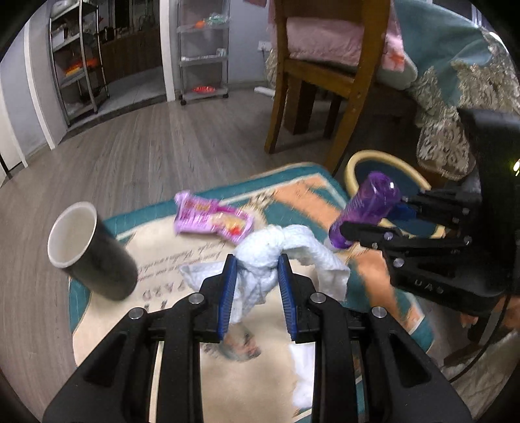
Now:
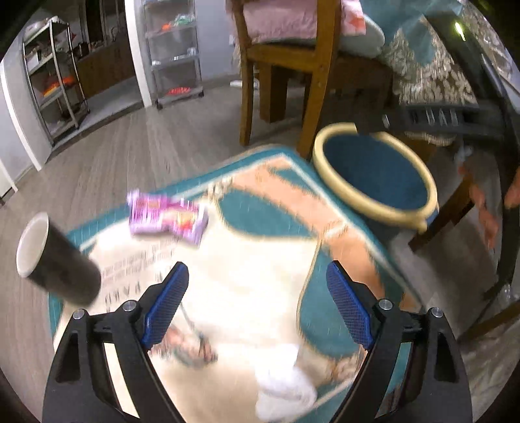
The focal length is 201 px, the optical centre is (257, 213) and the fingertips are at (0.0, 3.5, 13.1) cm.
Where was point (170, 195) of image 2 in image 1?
[218, 200]
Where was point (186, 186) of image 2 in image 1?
[231, 192]
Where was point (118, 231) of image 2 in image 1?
[160, 227]
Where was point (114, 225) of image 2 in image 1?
[155, 222]
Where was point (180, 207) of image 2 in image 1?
[229, 213]
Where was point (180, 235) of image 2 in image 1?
[228, 239]
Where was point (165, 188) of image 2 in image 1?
[207, 190]
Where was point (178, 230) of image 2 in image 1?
[227, 235]
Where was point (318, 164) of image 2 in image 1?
[349, 185]
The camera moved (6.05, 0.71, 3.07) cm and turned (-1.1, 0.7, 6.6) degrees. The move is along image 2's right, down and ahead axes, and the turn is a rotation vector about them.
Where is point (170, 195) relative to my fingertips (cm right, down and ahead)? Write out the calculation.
Same point in image 1: (218, 200)
Lens distortion: too large to triangulate
Depth by eye ≈ 29.2 cm
Right of the camera ≈ -13.6 cm
Down from the camera ≈ -2.7 cm
Offset = (right, down, depth) - fingertips = (-13.6, -2.7, 29.2) - (0.0, 3.5, 13.1) = (-13.6, -6.2, 16.1) cm
Would the fingertips close on that exact spot? no
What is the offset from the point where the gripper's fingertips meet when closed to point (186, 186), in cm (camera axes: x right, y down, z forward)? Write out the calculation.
Same point in image 1: (231, 192)
Lens distortion: too large to triangulate
Depth by eye ≈ 30.3 cm
Right of the camera ≈ -11.3 cm
Down from the camera ≈ -4.2 cm
Offset = (right, down, depth) - fingertips = (-11.3, -4.2, 30.3) - (0.0, 3.5, 13.1) = (-11.3, -7.7, 17.2) cm
Would the fingertips close on that exact spot? no
